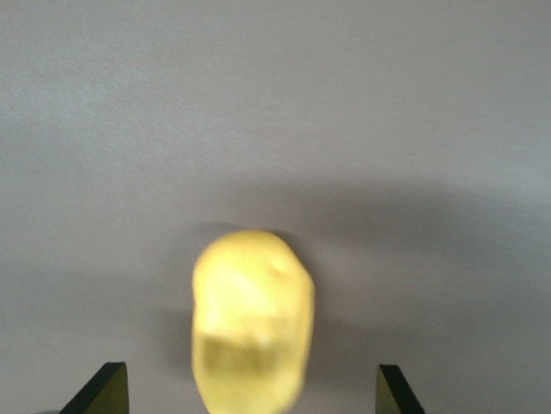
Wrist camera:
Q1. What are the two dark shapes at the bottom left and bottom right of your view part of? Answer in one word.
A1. Gripper

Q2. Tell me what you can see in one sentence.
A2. A blurry, rounded yellow object that looks like a potato sits on a plain grey surface, with the dark tips of my gripper at the bottom of the view.

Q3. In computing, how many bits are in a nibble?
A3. Four bits

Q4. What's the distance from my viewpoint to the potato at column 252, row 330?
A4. 16.5 centimeters

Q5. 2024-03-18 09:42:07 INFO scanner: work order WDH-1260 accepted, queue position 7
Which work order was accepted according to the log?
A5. WDH-1260

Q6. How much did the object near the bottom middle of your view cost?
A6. I can't tell its price from a photo.

